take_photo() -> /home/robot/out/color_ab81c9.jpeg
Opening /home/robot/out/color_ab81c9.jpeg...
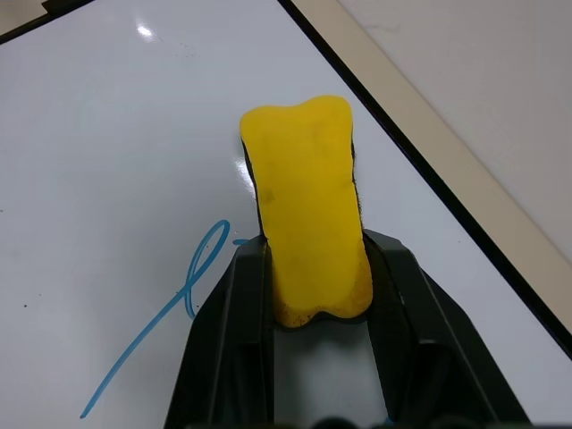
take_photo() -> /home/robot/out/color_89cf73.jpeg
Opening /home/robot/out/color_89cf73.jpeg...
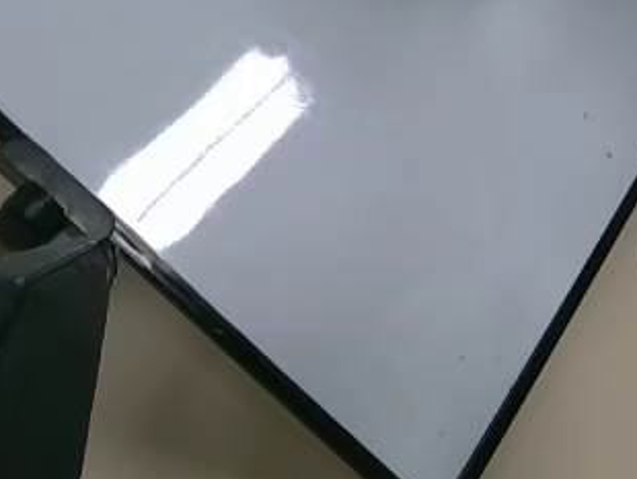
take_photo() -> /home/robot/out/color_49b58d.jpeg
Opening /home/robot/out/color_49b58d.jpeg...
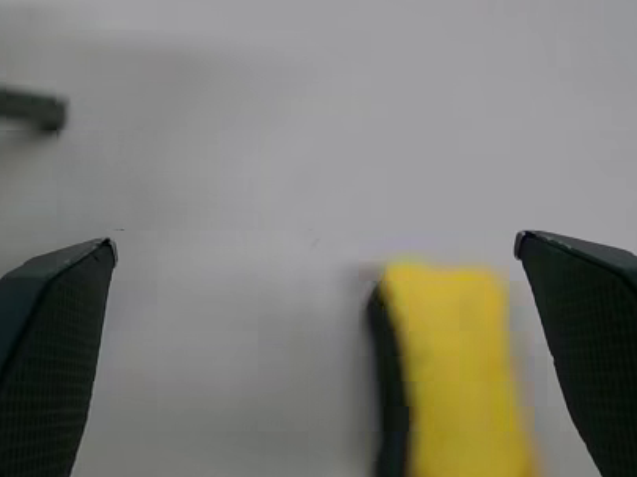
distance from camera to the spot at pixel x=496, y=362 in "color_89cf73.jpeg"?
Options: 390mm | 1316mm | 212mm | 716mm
212mm
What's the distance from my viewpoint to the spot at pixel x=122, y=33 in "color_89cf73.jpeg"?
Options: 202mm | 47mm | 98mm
202mm
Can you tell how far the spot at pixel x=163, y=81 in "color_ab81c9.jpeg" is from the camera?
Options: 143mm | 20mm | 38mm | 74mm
143mm
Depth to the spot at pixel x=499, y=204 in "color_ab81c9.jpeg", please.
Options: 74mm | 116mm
116mm
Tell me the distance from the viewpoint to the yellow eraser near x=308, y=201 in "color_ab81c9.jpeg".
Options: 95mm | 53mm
95mm
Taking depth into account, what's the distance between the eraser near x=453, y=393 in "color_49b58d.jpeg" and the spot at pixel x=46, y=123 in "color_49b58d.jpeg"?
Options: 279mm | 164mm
164mm
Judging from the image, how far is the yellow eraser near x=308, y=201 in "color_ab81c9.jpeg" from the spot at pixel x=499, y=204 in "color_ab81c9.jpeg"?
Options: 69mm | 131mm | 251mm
69mm
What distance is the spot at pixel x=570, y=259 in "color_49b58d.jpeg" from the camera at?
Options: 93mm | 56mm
93mm
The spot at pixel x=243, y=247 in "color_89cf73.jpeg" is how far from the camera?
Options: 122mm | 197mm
197mm
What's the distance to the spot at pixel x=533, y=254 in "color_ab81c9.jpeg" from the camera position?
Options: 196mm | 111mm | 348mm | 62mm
111mm
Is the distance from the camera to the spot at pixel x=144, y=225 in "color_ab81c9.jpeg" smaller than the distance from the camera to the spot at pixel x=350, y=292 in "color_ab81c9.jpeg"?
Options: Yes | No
No
